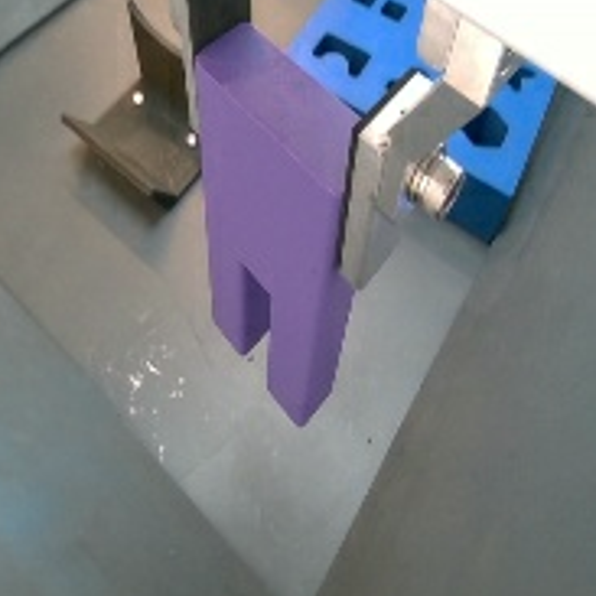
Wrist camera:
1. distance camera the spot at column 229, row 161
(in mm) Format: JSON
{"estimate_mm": 142}
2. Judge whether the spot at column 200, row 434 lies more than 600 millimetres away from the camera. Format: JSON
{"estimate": false}
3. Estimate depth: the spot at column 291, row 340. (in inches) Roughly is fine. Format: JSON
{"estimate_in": 6}
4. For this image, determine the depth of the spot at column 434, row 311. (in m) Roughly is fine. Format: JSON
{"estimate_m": 0.43}
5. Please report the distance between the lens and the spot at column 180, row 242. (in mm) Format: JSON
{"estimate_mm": 450}
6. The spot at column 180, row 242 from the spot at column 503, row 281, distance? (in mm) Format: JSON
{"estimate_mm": 270}
